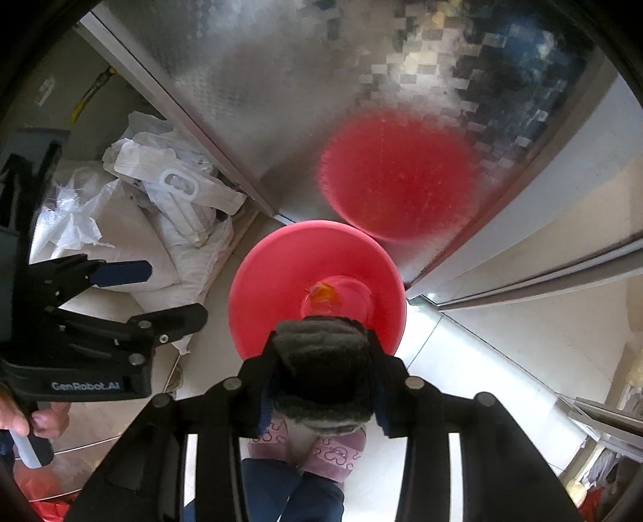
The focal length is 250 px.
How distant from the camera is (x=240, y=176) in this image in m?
0.327

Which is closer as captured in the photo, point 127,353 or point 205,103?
point 127,353

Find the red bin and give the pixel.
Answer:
[273, 281]

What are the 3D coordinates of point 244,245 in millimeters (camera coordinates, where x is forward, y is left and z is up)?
(505, 170, 61)

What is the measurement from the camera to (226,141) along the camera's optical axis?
22.6 cm

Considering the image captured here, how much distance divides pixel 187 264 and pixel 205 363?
0.269 metres

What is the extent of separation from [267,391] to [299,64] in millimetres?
136

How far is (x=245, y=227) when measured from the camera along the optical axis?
46.9cm

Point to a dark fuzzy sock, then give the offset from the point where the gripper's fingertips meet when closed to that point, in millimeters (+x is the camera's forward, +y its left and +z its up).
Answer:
(321, 361), offset (-35, 2, 1)

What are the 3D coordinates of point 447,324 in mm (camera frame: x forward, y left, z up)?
(490, -282, -115)

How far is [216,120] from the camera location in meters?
0.182

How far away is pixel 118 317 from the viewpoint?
325 mm

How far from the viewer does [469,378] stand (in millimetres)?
464

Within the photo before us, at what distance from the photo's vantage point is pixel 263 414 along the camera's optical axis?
0.064 m

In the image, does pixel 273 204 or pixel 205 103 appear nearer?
pixel 205 103

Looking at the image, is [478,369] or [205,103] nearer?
[205,103]

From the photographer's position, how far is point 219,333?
526mm

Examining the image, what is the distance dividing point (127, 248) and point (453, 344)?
0.654m

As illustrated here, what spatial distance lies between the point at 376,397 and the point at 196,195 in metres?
0.402
